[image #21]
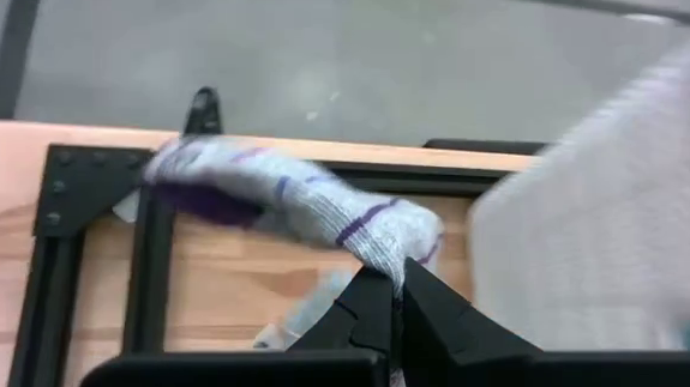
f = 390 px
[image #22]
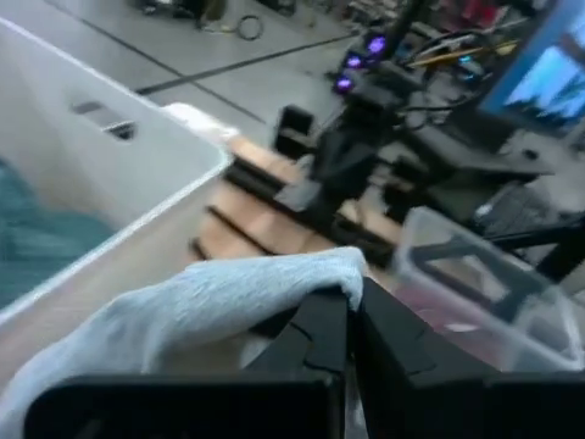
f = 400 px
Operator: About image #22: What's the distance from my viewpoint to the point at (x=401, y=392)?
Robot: The camera is 60 millimeters from the point at (x=401, y=392).
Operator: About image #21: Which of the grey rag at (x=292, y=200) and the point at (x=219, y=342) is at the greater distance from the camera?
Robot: My answer is the point at (x=219, y=342).
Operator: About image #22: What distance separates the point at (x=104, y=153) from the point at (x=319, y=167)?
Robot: It comes to 231 millimeters.
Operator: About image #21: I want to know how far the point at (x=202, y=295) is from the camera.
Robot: Roughly 271 millimeters.
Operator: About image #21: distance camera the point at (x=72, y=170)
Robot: Close to 256 millimeters.
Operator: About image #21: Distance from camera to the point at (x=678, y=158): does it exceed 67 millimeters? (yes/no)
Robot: yes
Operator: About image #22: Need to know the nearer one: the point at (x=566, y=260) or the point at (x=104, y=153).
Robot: The point at (x=104, y=153) is in front.
